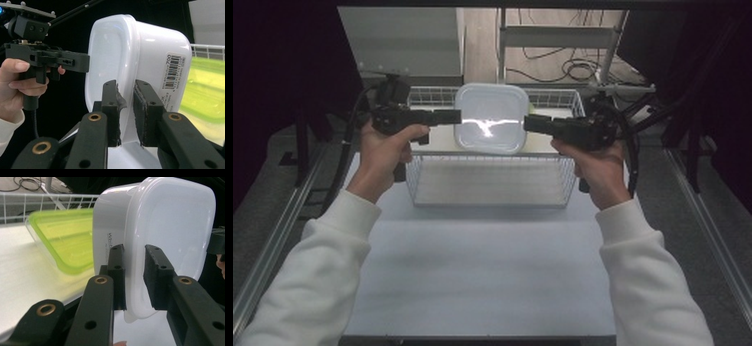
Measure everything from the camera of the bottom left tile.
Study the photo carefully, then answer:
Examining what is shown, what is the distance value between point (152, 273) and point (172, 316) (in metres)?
0.02

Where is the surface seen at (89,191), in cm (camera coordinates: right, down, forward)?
(-24.1, -75.1, 165.7)

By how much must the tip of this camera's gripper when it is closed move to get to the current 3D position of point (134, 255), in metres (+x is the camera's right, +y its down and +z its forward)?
(0.001, 0.001, -0.006)

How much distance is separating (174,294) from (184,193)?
0.326 ft

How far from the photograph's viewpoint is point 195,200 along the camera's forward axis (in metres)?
0.14

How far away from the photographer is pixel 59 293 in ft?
0.69

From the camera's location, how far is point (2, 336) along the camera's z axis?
16.0cm

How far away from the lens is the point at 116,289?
3.15 inches

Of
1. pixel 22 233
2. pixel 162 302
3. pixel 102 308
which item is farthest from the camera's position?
pixel 22 233

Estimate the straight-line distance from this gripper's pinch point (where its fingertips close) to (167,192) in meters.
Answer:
0.06

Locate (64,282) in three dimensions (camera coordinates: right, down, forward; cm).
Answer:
(-6.8, 3.0, 22.6)

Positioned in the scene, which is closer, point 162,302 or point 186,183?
point 162,302

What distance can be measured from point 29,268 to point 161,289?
197mm

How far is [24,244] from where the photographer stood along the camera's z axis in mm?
241

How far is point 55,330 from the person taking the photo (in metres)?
0.05

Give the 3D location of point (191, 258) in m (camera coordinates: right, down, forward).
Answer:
(0.092, -0.004, 0.171)

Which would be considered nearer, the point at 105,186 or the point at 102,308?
the point at 102,308

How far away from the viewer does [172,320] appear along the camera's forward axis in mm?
72

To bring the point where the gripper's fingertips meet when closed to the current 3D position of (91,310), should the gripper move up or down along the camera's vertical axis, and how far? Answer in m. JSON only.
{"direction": "down", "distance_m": 0.022}

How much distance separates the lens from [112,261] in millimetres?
86

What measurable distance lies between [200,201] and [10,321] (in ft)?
0.76

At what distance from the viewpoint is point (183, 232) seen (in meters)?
0.15

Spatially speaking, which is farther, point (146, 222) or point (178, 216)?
point (178, 216)

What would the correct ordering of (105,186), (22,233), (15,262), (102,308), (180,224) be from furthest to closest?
(105,186) → (22,233) → (15,262) → (180,224) → (102,308)

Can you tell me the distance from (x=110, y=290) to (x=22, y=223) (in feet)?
0.85

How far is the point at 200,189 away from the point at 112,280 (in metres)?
0.13

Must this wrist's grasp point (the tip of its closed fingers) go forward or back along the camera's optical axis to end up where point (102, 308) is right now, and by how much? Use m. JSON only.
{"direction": "back", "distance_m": 0.050}
